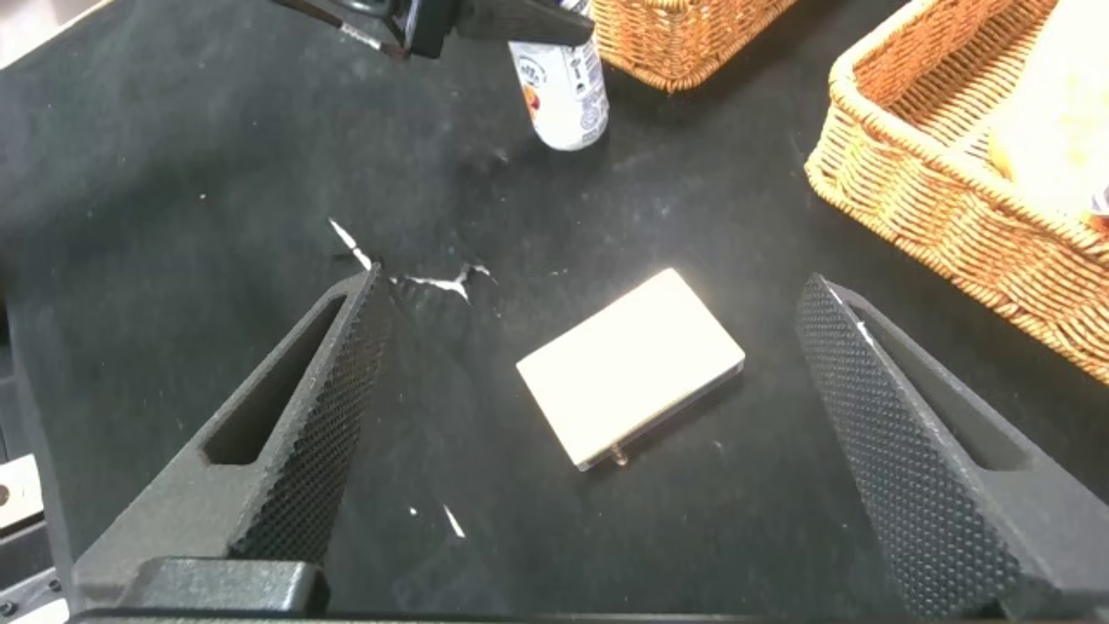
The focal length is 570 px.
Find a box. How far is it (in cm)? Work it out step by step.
Position in the image: (633, 368)
Endpoints: (551, 425), (716, 321)
Size in the image = √((716 - 551)² + (425 - 321)²) = 195 px
True size ≈ 9.6 cm
Depth = focal length · true size / size in the image = 570 · 9.6 / 195 = 28.1 cm
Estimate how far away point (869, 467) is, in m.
0.098
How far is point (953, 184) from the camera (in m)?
0.240
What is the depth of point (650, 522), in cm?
26.0
